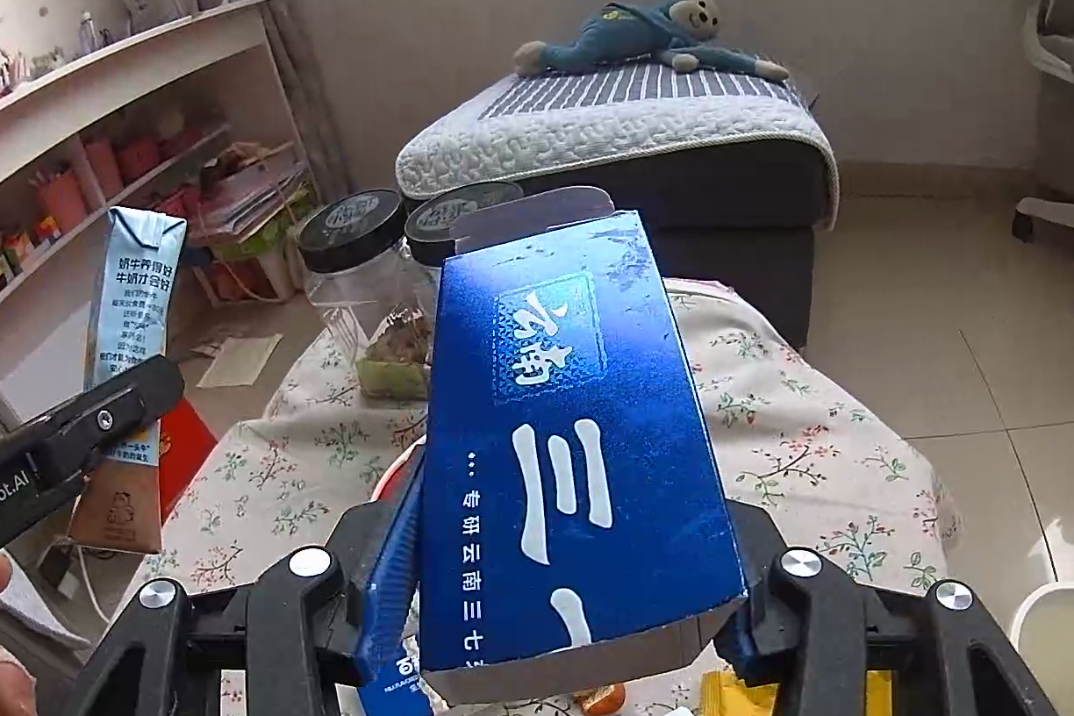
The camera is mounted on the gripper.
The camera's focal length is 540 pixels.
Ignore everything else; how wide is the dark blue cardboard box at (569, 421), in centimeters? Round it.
About 5 centimeters.

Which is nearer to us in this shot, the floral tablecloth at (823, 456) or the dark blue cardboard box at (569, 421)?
The closer one is the dark blue cardboard box.

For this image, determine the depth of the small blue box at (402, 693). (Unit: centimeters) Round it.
That's 24 centimeters.

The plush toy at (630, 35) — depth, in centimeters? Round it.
Its depth is about 80 centimeters.

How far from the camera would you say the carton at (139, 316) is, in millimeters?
135 millimeters, roughly.

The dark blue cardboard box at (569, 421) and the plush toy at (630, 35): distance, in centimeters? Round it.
It's about 87 centimeters.

